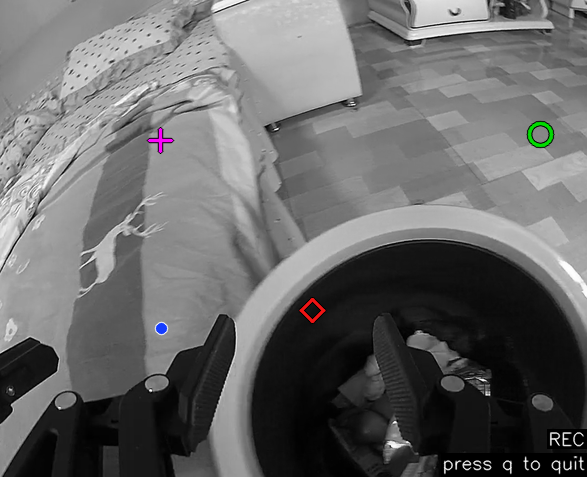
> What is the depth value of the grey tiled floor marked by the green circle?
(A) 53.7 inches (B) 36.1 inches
(B)
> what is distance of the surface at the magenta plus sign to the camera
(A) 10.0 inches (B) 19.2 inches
(B)
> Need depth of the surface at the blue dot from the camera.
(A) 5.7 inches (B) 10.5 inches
(B)
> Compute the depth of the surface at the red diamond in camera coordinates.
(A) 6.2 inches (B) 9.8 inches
(B)
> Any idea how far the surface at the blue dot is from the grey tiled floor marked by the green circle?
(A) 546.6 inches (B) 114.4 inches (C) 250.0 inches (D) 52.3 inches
(D)
